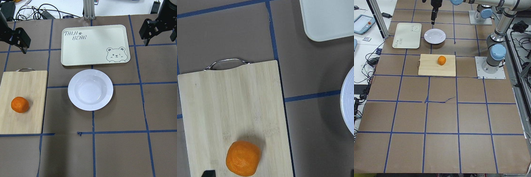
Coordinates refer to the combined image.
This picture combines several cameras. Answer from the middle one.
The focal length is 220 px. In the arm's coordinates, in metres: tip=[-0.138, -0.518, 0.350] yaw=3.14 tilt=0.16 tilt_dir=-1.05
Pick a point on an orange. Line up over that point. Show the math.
Orange: pixel (243, 159)
Spot straight below the gripper: (283, 125)
Error right in the picture ≈ -0.083 m
Error up in the picture ≈ -0.059 m
Picture right, in the arm's axes = (cos(yaw), sin(yaw)) = (cos(3.14), sin(3.14)) = (-1.000, 0.002)
Picture up, in the arm's axes = (-sin(yaw), cos(yaw)) = (-0.002, -1.000)
Move = error right × picture right + error up × picture up = -0.083 × (-1.000, 0.002) + (-0.059) × (-0.002, -1.000) = (0.083, 0.059) m
Target = tip + move = (-0.138, -0.518) + (0.083, 0.059) = (-0.055, -0.459) m
Distance to move = √(0.083² + 0.059²) = 0.102 m
Already lined up (within 0.02 m)? 0.102 ≥ 0.02, so no
